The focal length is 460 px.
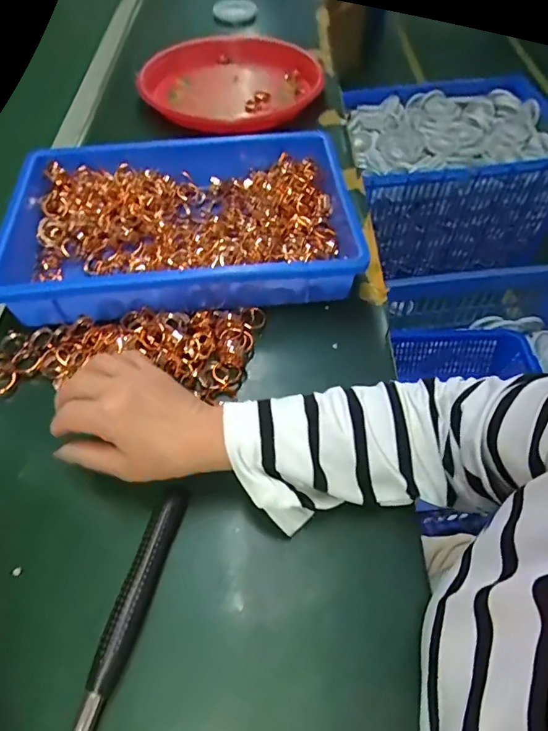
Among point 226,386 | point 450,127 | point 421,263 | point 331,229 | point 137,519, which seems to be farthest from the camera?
point 421,263

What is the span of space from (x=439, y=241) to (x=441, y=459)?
124.6 centimetres

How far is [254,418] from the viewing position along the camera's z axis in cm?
34.4

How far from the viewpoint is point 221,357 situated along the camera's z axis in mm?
439

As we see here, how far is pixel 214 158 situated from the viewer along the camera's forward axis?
0.561 m

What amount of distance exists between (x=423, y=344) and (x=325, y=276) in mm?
638

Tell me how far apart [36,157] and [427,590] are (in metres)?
0.593

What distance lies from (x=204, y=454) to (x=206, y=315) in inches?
7.15

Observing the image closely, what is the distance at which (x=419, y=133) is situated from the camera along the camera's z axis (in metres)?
1.258

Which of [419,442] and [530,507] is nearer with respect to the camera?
[530,507]

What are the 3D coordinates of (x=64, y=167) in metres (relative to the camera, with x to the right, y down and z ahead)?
(-0.248, -0.234, 0.543)

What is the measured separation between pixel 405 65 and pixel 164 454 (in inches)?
69.58

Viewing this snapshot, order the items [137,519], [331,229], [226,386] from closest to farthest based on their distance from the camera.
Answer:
[137,519] → [226,386] → [331,229]

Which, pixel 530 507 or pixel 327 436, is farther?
pixel 327 436

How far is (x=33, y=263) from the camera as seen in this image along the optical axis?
49.7 centimetres

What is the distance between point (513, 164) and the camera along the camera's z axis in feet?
4.446

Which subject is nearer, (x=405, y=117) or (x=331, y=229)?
(x=331, y=229)

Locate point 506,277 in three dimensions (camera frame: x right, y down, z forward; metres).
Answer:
(0.521, -0.196, 1.028)

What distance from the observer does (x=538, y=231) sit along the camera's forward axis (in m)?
1.598

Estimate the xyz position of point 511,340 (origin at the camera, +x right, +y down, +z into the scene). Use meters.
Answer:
(0.525, -0.055, 1.016)

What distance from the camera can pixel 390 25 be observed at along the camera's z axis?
4.964ft

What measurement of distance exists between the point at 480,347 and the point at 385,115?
66.5 cm

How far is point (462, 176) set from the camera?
1.239m
